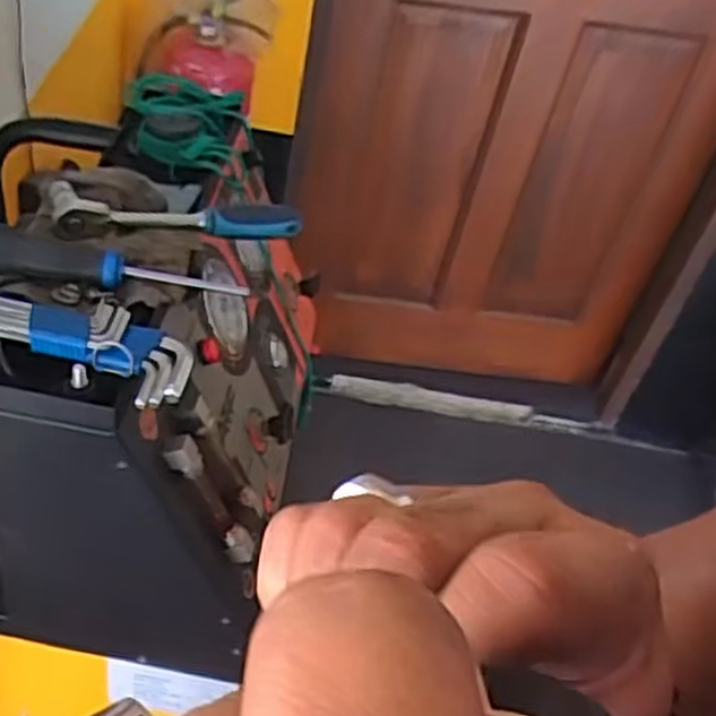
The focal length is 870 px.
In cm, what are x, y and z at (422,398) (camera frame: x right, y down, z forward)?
(13.6, 10.5, 206.0)

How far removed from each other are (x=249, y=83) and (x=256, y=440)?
0.975 metres

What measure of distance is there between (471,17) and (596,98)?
0.328 meters

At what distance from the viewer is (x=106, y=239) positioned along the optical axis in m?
0.613

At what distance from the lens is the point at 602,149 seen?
197.0 cm

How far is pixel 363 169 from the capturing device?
183.1 cm

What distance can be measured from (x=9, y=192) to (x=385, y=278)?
3.436 feet

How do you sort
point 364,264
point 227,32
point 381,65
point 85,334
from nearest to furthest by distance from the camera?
1. point 85,334
2. point 227,32
3. point 381,65
4. point 364,264

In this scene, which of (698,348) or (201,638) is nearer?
(201,638)

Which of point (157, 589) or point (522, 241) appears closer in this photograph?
point (157, 589)

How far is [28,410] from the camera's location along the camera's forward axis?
49.7 cm

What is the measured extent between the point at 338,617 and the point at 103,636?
0.607 metres

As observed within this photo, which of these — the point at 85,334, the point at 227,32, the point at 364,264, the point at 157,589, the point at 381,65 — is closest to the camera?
the point at 85,334

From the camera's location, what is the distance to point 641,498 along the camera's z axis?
7.003 feet

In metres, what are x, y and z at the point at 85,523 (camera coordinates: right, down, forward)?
(-0.183, 0.109, 0.551)

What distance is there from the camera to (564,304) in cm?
223.0

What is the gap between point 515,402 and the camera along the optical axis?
210.1 cm

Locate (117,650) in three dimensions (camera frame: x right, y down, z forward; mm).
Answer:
(-191, 230, 638)

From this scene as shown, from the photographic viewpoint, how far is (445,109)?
1793 millimetres

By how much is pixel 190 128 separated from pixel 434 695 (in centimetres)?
72.5

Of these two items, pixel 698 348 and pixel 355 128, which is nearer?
pixel 355 128

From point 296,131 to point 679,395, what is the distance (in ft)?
3.497

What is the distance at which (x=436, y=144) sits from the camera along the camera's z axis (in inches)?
72.92
